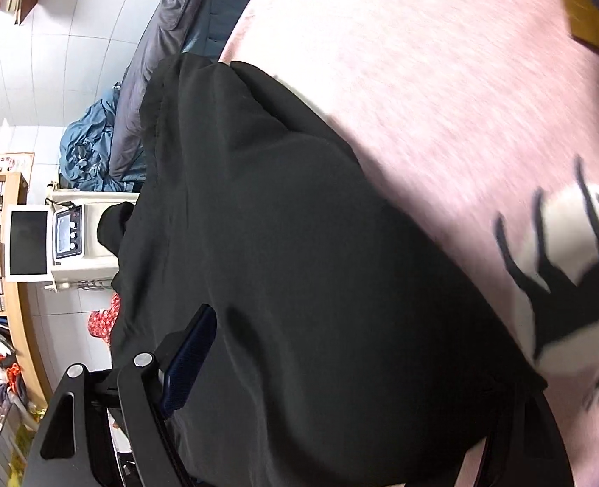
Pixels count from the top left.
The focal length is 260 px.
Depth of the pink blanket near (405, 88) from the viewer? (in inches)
roughly 4.4 in
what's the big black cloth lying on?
a pink fuzzy fabric
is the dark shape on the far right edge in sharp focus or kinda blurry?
kinda blurry
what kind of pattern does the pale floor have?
square tiles with grid lines
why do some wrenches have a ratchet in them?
so you can keep tightening or loosening by swinging the handle back and forth without taking the wrench off the bolt.
